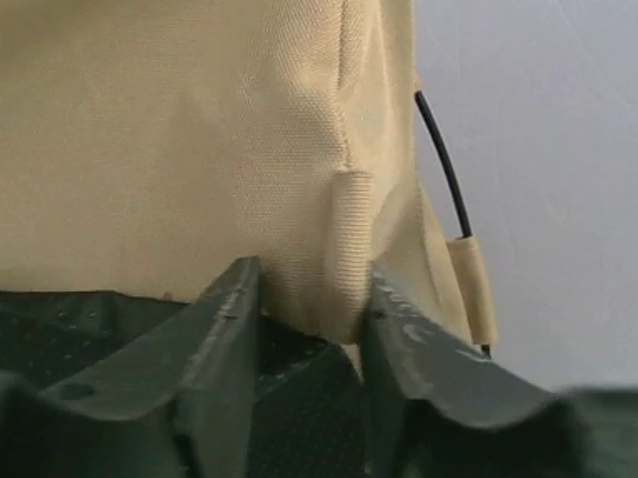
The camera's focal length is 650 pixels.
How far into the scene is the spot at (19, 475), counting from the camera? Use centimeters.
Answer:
3.7
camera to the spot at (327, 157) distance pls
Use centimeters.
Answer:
14.0
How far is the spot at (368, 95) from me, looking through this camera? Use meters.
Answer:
0.151
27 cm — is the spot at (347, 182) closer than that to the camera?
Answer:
Yes.
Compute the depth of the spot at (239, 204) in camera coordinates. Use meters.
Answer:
0.153
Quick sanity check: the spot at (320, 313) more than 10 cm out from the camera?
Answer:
Yes.
